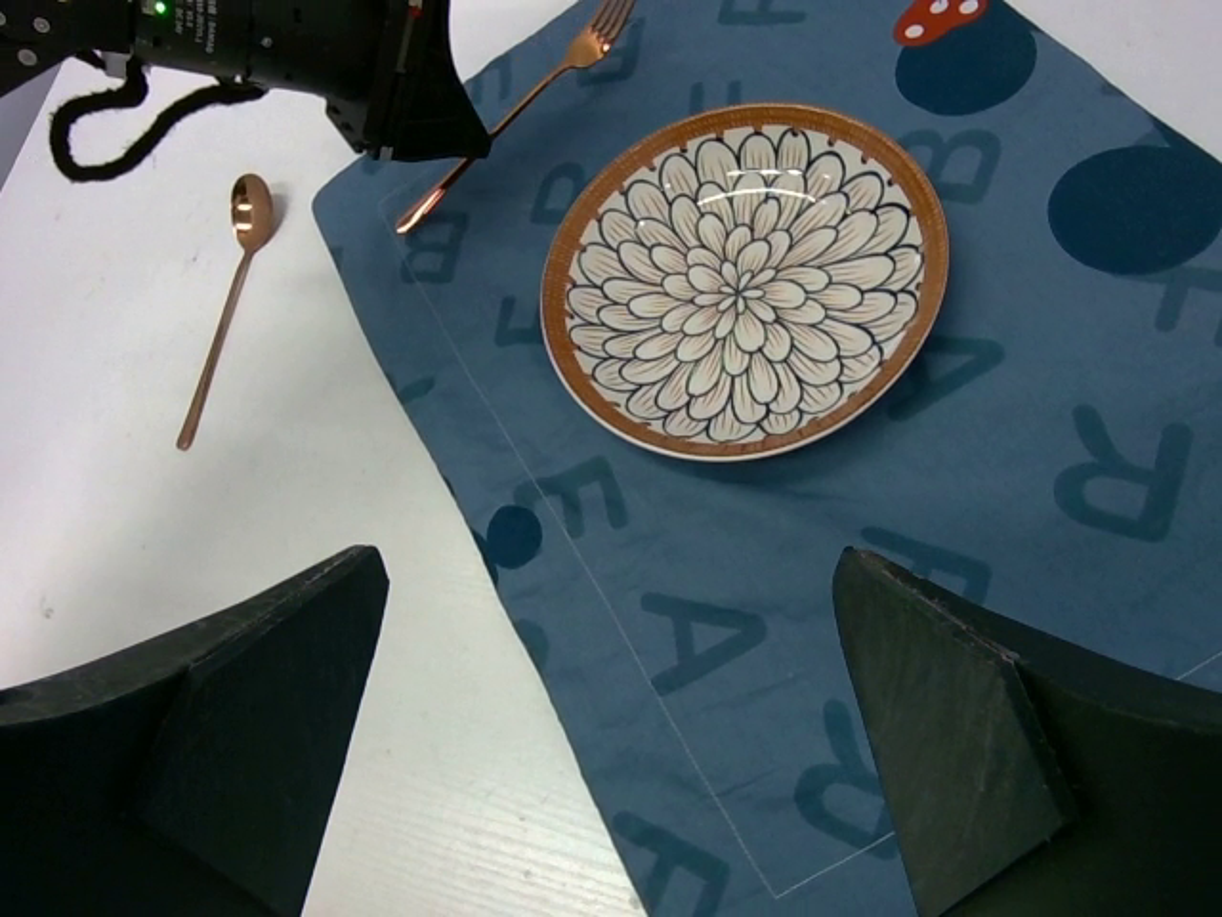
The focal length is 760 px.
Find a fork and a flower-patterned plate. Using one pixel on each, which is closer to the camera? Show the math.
Fork: at (592, 46), depth ~ 46.5 cm
Flower-patterned plate: at (745, 285), depth ~ 40.5 cm
Depths: 40.5 < 46.5
Closer to the camera: flower-patterned plate
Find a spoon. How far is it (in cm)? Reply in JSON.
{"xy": [252, 214], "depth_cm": 54.1}
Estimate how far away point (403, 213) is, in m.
0.51
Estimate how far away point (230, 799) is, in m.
0.09
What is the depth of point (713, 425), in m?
0.38
